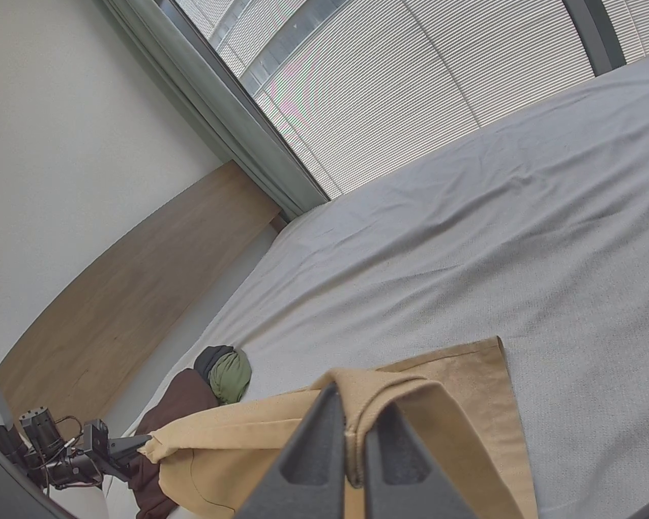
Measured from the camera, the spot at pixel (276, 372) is 47.7 cm away.
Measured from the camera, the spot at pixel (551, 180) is 33.8 cm away.
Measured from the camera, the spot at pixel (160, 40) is 94.4 cm away.
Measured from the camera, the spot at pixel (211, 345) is 79.0 cm away.
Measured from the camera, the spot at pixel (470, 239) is 39.0 cm away.
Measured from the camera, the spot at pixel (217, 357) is 58.9 cm away.
